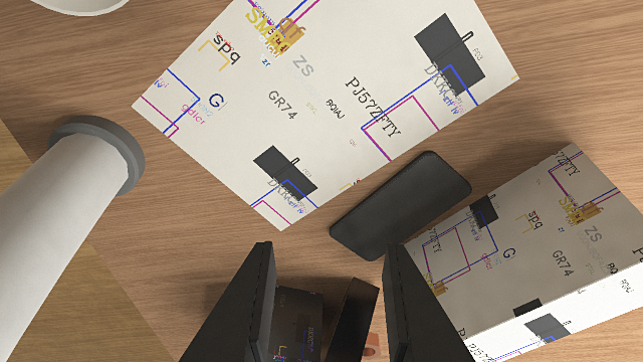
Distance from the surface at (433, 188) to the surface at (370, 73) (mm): 143 mm
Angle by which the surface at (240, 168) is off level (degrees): 0°
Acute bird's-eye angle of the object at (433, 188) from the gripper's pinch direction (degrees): 48°
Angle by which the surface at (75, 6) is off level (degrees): 33°
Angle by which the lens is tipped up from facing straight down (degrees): 36°
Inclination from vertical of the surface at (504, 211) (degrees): 0°
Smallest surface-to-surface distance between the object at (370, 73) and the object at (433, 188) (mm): 11 mm
